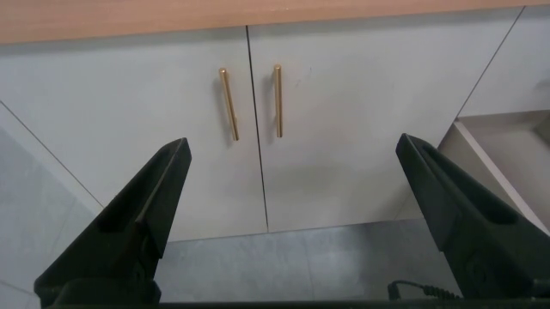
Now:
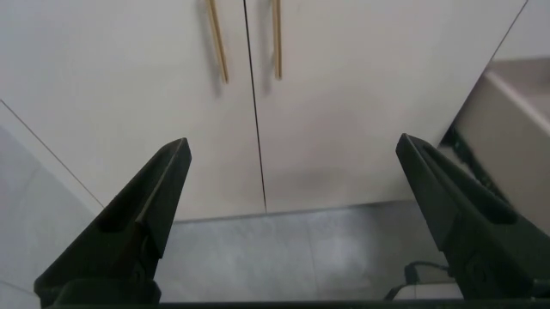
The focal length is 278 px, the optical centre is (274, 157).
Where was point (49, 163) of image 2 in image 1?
[82, 197]
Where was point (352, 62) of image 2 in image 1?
[341, 120]
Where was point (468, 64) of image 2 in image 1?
[439, 119]
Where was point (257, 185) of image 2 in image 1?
[260, 211]
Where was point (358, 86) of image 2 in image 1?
[347, 136]
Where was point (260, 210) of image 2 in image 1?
[263, 230]
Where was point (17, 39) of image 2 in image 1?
[70, 112]
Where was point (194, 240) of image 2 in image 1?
[203, 255]
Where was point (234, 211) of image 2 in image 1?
[239, 231]
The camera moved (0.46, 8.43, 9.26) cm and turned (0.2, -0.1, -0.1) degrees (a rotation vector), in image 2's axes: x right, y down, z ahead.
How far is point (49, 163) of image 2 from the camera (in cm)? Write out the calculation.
Same point in image 1: (82, 197)
Lens distortion: too large to triangulate
Depth by eye ≈ 55.3 cm
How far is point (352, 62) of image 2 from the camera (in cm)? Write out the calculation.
Same point in image 1: (341, 120)
Lens distortion: small
Corrected for the turn = (341, 120) rotated by (-0.2, 0.1, 0.1) degrees = (342, 121)
Shift in y = 121 - 62 = 59 px
Pixels from centre = 121 - 157 = -36 px
Depth = (focal length · move down - pixels from centre · move ahead) / shift = (278 · 8.43 - (-36) · 9.26) / 59 = (2343.54 - (-333.36)) / 59 = 2676.9 / 59 = 45.4 cm
